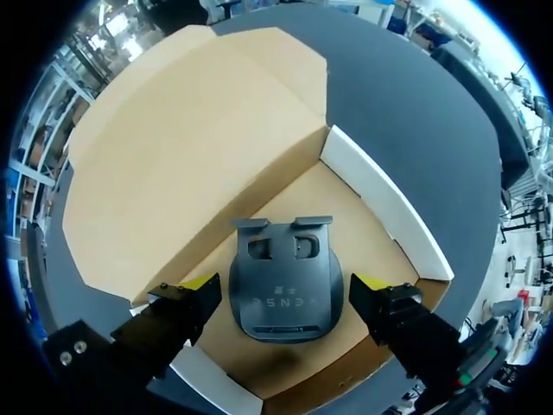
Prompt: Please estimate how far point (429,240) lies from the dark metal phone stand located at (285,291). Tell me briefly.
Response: My estimate is 10.7 centimetres.

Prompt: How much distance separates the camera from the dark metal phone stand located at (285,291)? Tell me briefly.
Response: It's roughly 10.8 centimetres from the lens.

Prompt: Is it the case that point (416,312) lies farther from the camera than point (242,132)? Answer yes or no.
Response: no

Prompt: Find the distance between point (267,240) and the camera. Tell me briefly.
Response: Roughly 11.9 centimetres from the viewpoint.

